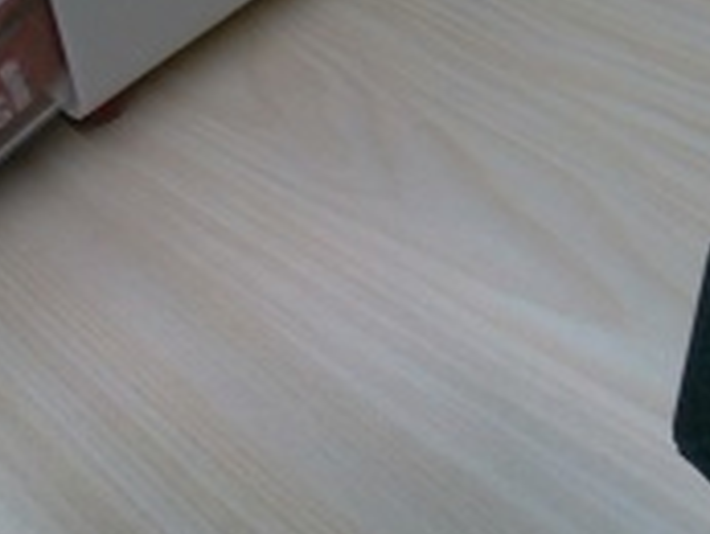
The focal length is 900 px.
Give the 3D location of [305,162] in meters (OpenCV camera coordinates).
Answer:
(-0.013, -0.027, 0.227)

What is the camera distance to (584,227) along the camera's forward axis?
22.2 cm

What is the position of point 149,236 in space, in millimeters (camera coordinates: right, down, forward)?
(-50, -7, 212)

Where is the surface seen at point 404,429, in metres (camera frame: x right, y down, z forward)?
(0.009, 0.033, 0.192)

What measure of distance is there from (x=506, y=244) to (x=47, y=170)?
11.5 centimetres

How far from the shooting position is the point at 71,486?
0.178m

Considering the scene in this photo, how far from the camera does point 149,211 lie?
8.48 inches

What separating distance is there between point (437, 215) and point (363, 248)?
0.80 inches

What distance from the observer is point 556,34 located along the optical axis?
257mm

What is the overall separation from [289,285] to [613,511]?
79 millimetres

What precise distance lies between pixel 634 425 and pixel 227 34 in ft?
0.469

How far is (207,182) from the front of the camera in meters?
0.221

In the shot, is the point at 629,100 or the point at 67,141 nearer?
the point at 67,141

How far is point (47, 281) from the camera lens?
20.3cm

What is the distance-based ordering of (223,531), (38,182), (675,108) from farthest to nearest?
(675,108)
(38,182)
(223,531)

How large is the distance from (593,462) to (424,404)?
1.32 inches

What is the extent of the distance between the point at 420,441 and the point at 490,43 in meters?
0.118

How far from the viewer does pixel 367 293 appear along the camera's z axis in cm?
20.8

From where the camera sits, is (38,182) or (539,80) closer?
(38,182)

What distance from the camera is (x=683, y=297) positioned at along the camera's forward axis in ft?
0.702

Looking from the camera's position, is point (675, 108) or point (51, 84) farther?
point (675, 108)

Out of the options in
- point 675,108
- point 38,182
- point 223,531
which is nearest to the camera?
point 223,531

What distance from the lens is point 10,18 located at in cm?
17.4
